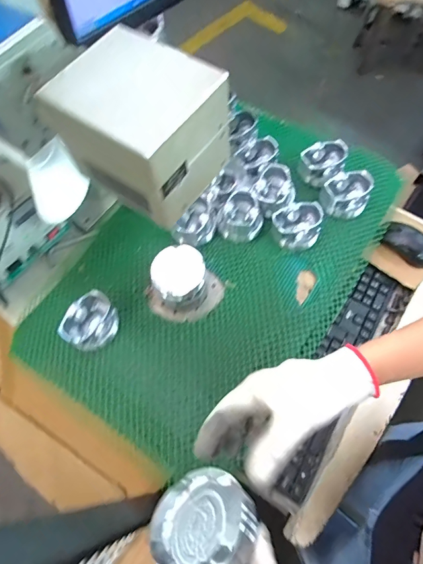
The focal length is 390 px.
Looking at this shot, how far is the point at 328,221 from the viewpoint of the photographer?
2.278 feet

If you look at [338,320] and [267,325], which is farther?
[338,320]

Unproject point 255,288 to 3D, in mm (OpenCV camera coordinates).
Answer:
(73, 11, 638)

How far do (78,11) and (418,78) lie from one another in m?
1.735

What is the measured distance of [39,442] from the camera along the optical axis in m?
1.059

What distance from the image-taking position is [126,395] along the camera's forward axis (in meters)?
0.583

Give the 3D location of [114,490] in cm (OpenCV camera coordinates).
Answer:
(-23.1, 49.8, 92.3)

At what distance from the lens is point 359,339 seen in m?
0.684

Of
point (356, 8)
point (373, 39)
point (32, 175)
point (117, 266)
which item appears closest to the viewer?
point (32, 175)

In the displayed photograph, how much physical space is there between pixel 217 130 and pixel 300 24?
205.3cm

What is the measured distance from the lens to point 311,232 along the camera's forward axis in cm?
65.4

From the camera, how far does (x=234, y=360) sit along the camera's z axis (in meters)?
0.594

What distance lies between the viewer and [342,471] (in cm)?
58.7

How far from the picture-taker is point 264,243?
0.675 meters

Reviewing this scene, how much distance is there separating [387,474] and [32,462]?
100.8cm

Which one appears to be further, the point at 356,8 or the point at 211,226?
the point at 356,8

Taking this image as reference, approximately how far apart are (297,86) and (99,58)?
1.927 meters

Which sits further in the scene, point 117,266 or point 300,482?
point 117,266

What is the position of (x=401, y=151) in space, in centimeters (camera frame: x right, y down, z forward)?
(97.2, -66.7, 197.4)

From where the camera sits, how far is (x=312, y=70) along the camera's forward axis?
194.0 cm

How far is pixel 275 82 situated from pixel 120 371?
5.995 feet

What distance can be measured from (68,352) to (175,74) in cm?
46.7

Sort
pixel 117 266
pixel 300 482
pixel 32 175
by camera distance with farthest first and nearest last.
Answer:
pixel 117 266 > pixel 300 482 > pixel 32 175
